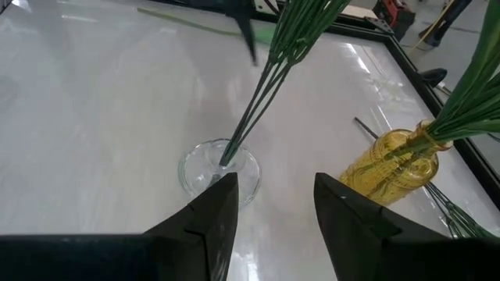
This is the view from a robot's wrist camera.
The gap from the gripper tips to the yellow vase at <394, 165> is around 19.7 centimeters.
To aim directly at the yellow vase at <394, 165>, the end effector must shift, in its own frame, down.
